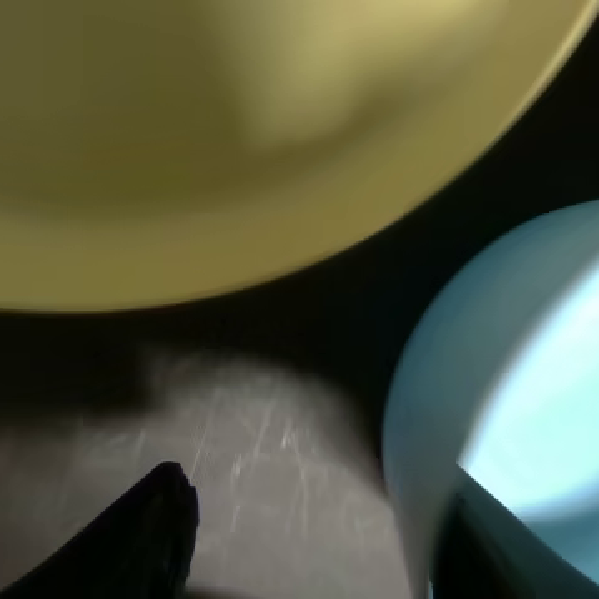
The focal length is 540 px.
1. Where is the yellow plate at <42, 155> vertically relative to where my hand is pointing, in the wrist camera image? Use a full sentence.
In the gripper's frame, the yellow plate at <42, 155> sits relative to its pointing line, up or down, at 5 cm up.
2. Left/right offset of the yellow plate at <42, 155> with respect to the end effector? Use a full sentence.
The horizontal offset in the image from the tool tip to the yellow plate at <42, 155> is 4 cm to the left.
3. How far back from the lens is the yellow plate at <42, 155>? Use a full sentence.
The yellow plate at <42, 155> appears at a camera distance of 9 cm.
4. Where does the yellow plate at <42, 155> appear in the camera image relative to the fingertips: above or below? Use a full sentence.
In the camera image, the yellow plate at <42, 155> is above the fingertips.
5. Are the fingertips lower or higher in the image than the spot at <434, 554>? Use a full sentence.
In the image, the fingertips appear higher than the spot at <434, 554>.
